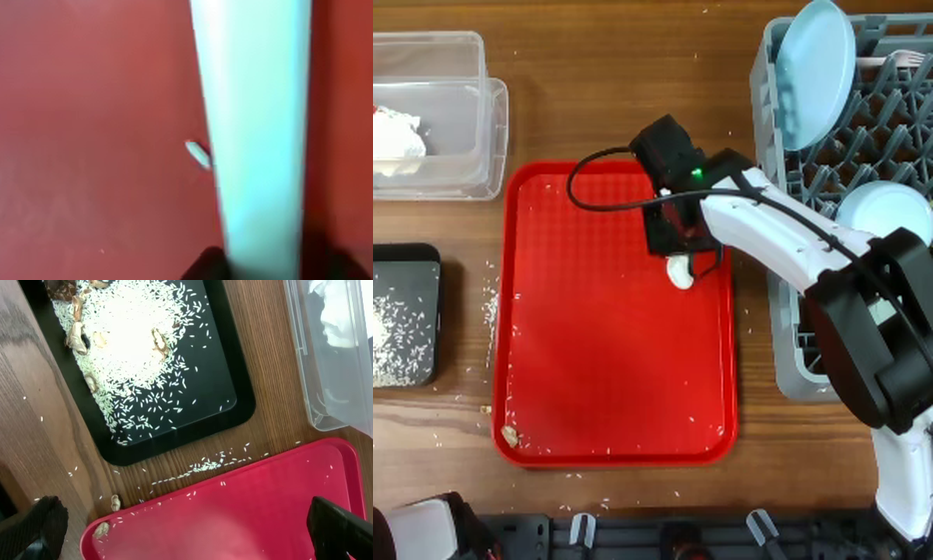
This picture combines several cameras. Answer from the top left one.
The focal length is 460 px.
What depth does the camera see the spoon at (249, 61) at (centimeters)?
Approx. 7.6 cm
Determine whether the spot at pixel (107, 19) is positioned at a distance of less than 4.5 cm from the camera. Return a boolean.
False
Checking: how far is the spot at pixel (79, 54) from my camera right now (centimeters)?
Approx. 9.7 cm
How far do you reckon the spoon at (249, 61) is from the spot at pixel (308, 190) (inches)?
Approx. 1.3 in
